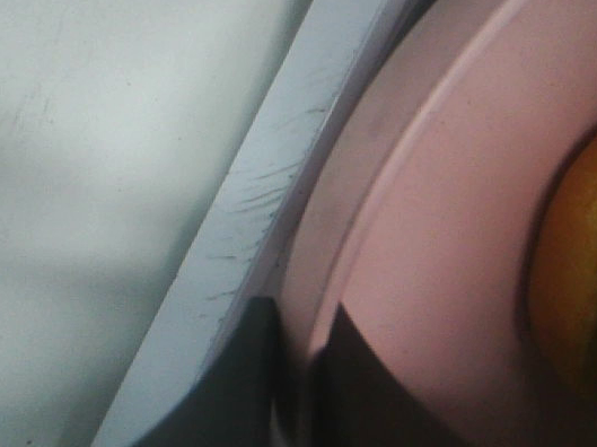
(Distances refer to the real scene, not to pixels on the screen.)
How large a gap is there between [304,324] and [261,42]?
11.8 centimetres

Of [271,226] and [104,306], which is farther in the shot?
[104,306]

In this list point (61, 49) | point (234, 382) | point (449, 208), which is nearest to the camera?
point (234, 382)

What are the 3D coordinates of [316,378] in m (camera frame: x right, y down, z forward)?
(0.003, 0.025, 0.092)

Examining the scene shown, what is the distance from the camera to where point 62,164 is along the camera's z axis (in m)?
0.159

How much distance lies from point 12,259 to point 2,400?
4.6 cm

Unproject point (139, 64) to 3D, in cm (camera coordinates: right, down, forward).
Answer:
(-4.7, -4.7, 16.3)

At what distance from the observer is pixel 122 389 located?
0.555 ft

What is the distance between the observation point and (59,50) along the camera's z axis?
14.8 centimetres

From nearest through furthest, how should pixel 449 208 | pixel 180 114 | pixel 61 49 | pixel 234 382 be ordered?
pixel 234 382
pixel 449 208
pixel 61 49
pixel 180 114

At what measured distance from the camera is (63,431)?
190 mm

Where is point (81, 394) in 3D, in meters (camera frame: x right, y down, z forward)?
(-0.071, 0.056, 0.190)

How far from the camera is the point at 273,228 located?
0.492 feet

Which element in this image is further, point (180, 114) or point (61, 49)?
point (180, 114)

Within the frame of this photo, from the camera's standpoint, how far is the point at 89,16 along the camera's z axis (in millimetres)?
150

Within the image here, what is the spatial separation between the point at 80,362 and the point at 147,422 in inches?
1.59

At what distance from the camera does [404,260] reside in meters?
0.127

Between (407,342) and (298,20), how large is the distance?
0.116m

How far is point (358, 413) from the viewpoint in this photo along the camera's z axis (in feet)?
0.253

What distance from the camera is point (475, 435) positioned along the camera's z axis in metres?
0.151

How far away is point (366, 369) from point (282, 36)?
13.3cm

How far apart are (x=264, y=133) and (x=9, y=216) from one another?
0.242 feet

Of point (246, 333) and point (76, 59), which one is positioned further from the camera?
point (76, 59)
